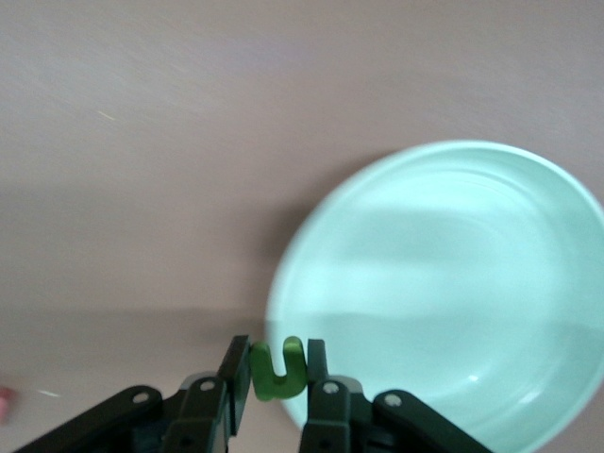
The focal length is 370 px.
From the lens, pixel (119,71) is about 18.4 cm away.
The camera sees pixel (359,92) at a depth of 19.7 cm.
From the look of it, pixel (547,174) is 19.1 cm from the camera.
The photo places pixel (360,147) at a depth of 20.2 cm.
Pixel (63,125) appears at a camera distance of 18.6 cm.
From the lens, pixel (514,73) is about 20.3 cm away.
